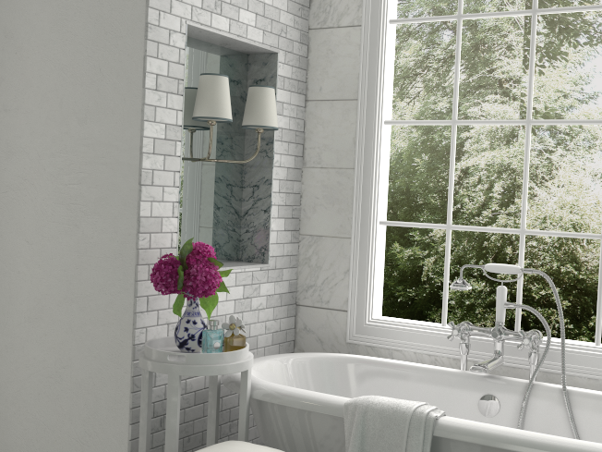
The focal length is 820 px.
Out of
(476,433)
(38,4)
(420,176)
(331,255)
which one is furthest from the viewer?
(420,176)

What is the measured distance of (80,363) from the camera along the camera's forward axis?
144 inches

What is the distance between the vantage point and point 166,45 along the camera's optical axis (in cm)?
354

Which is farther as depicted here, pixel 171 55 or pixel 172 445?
pixel 171 55

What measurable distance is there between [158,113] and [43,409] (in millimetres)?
1439

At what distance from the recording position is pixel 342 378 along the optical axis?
12.9ft

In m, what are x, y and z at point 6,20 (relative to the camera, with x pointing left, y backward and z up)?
(1.36, -3.92, 0.95)

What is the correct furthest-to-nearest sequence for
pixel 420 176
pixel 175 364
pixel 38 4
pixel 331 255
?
pixel 420 176, pixel 331 255, pixel 38 4, pixel 175 364

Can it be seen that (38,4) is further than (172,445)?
Yes

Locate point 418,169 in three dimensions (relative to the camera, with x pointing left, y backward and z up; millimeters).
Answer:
(-1401, -9657, 671)

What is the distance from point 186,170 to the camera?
13.0 feet

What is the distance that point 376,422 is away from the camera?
9.61 feet

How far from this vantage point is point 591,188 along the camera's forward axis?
28.0 ft

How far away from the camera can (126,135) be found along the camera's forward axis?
3.51m

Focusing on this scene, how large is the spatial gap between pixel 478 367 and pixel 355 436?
794 millimetres

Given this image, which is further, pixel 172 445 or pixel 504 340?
pixel 504 340

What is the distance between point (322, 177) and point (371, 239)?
0.45m

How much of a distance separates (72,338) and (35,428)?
48 cm

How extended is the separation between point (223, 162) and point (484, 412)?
1714mm

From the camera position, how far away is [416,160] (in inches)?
381

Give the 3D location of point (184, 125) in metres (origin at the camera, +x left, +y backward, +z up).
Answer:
(0.55, -3.94, 0.48)

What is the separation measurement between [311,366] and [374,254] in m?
0.69

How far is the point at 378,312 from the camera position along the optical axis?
4.29 metres
